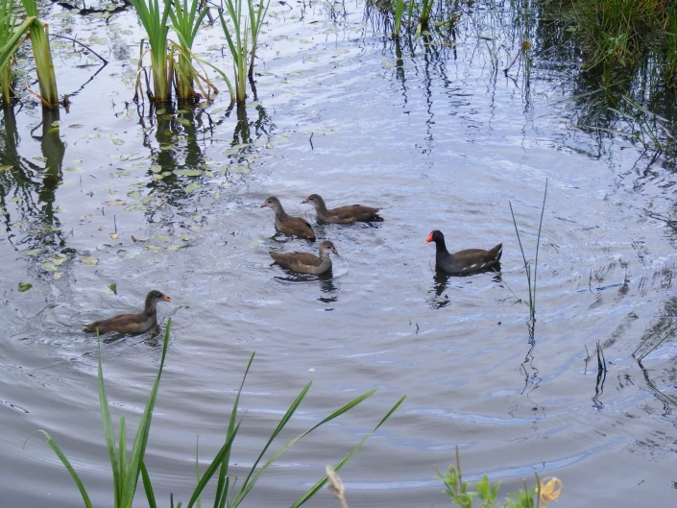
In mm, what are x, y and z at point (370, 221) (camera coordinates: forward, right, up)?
(9413, 377, 389)

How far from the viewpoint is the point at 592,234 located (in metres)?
8.49

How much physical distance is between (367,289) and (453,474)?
5.52m

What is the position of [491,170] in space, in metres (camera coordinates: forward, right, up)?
(10.00, 1.93, 1.06)

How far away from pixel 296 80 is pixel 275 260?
533cm

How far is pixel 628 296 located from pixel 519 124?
4377mm

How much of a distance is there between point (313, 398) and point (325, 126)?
605 centimetres

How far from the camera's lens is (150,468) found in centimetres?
540

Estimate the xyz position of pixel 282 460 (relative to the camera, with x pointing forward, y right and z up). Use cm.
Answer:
(552, -39, -144)

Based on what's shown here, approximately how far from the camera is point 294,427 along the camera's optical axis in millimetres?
5841

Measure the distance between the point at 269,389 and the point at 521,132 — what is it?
6.14m

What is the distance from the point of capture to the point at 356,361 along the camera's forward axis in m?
6.67

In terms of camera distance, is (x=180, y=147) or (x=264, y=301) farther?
(x=180, y=147)

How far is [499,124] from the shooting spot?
11137 mm

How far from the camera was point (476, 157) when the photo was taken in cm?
1031

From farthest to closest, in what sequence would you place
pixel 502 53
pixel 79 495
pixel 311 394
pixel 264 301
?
pixel 502 53
pixel 264 301
pixel 311 394
pixel 79 495

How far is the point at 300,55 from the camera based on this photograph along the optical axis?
46.2ft

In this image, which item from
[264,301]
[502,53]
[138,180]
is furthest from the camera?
[502,53]

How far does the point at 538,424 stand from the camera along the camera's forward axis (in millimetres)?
5714

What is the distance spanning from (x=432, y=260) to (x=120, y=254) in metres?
3.40

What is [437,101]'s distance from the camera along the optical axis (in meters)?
12.0

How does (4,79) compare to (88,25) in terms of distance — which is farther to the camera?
(88,25)

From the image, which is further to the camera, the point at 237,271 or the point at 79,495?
the point at 237,271
